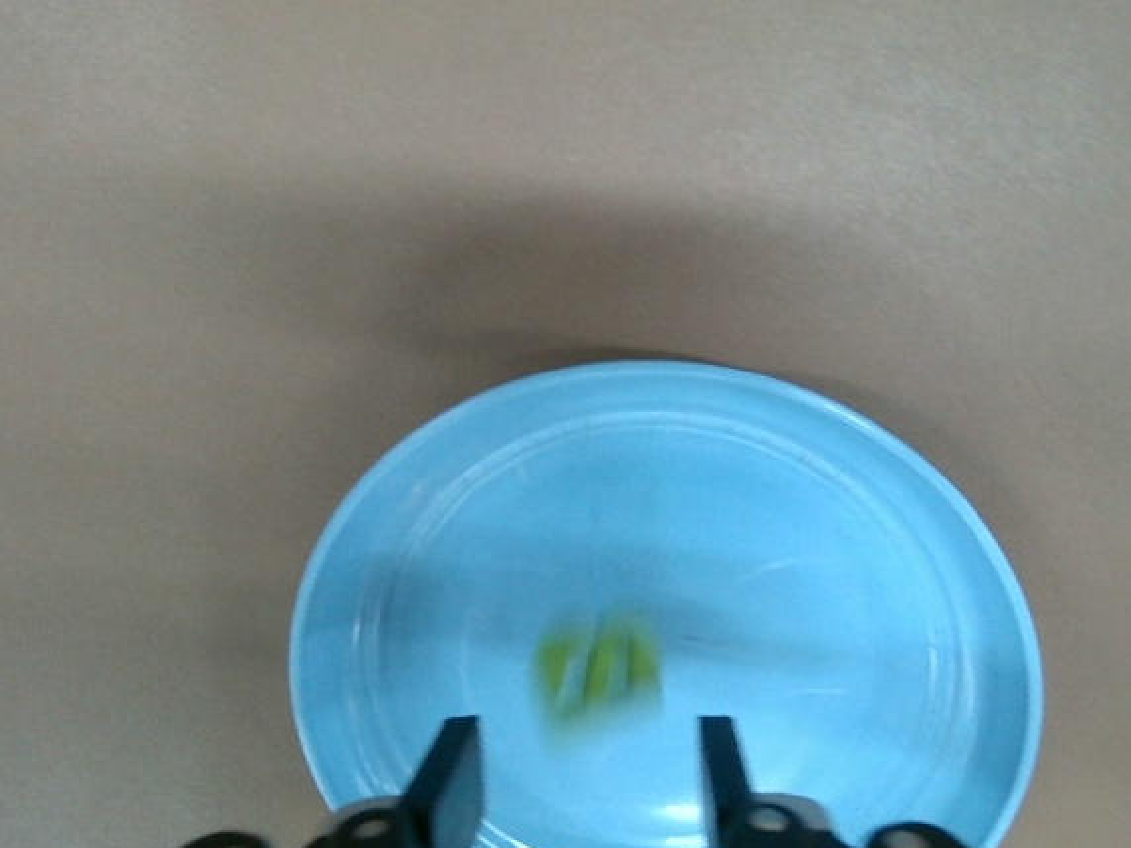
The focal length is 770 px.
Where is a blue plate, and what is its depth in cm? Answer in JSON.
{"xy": [824, 593], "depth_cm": 20.7}
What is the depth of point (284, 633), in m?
0.230
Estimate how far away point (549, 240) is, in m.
0.187
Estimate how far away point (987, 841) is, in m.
0.202
